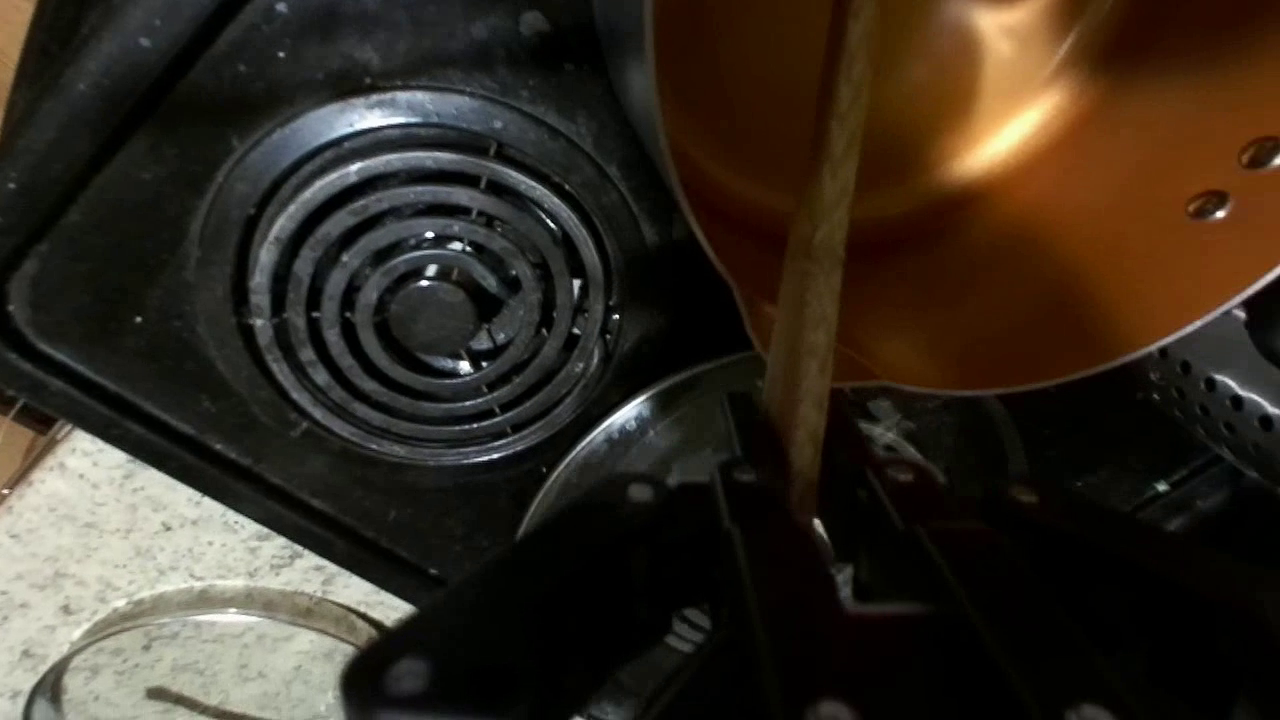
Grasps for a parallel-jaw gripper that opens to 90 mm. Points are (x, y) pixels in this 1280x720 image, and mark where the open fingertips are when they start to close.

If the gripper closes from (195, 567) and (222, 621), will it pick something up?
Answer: Yes

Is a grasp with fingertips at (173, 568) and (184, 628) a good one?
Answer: Yes

